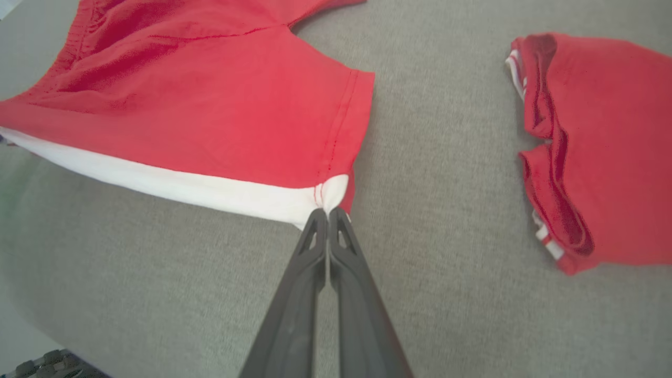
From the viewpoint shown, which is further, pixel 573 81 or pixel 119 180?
pixel 119 180

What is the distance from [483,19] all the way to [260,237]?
28.4 cm

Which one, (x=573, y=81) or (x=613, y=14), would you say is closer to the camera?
(x=573, y=81)

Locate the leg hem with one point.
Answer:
(328, 202)

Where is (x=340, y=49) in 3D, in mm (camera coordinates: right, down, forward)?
(4, -147, 235)

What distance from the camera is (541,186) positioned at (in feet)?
0.511

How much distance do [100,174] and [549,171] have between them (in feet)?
1.068

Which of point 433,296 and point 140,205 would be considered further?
point 140,205

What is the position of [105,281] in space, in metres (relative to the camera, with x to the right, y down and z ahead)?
(-0.181, 0.057, 0.194)

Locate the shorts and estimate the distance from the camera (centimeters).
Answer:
(209, 95), 22.5 centimeters

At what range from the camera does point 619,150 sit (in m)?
0.147

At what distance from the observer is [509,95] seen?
199 mm

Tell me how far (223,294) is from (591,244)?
0.717 ft

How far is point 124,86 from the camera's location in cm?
23.5

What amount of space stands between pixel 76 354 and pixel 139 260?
84mm

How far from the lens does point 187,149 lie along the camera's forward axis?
0.205 metres

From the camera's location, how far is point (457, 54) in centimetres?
22.0

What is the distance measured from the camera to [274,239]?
18.3cm

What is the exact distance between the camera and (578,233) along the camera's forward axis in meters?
0.133
